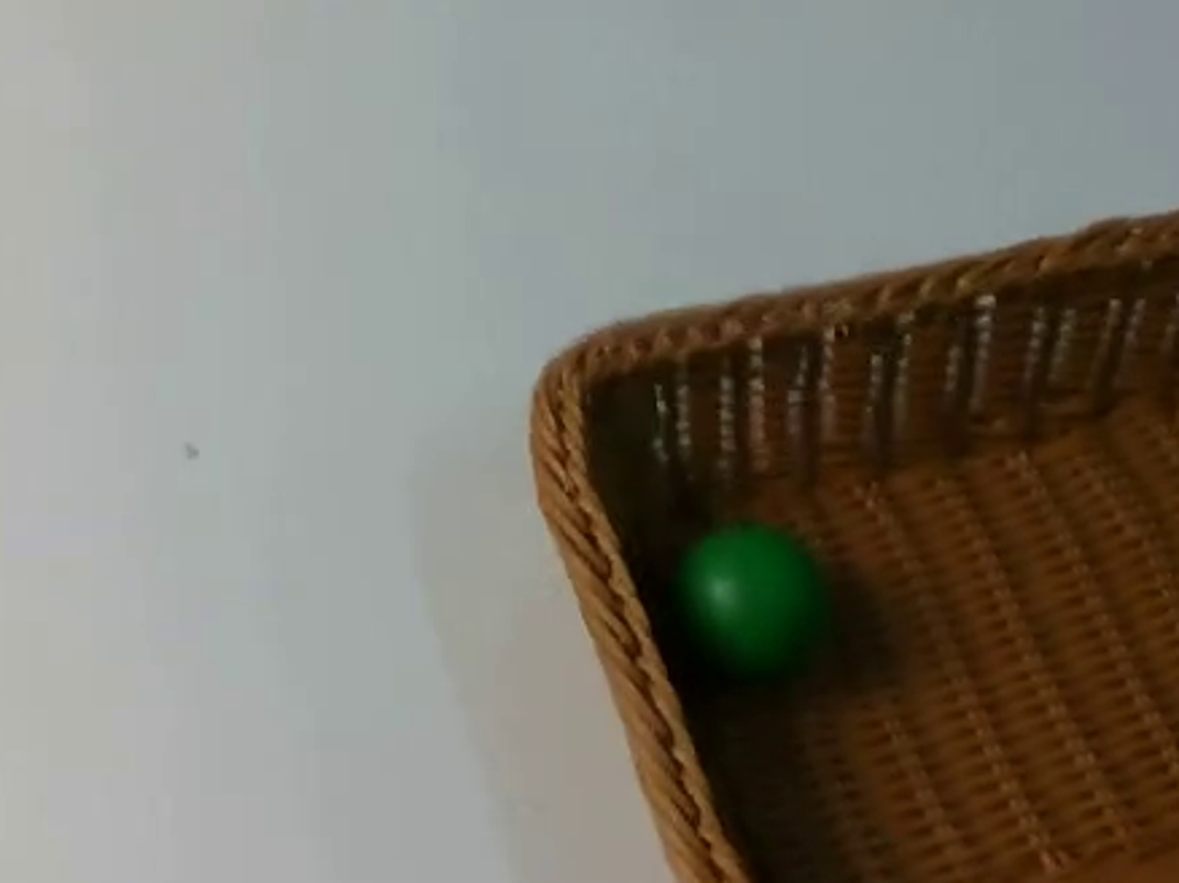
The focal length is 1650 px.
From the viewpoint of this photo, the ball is 45 cm away.
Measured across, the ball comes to 4 cm.
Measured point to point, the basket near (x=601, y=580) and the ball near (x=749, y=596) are 5 cm apart.
